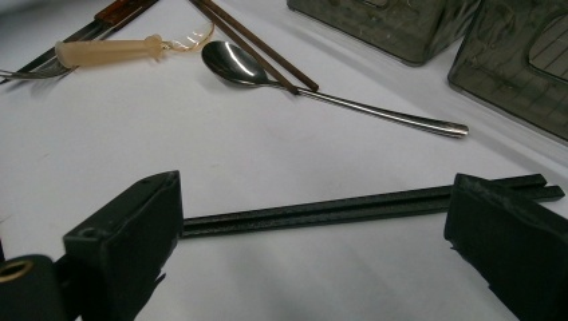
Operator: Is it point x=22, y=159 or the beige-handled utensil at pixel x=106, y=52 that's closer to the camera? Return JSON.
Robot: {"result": "point x=22, y=159"}
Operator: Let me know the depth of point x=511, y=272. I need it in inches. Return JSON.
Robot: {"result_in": 2.7}
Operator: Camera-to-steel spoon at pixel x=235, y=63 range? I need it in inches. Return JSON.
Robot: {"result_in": 8.1}
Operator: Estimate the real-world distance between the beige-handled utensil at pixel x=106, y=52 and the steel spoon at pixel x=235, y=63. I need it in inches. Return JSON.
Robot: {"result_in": 4.4}
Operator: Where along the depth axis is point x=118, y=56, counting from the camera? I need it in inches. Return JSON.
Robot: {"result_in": 9.3}
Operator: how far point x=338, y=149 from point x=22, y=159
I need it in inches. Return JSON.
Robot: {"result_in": 7.8}
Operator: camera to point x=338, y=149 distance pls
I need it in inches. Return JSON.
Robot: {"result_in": 6.6}
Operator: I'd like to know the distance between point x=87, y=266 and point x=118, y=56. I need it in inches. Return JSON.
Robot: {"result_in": 9.0}
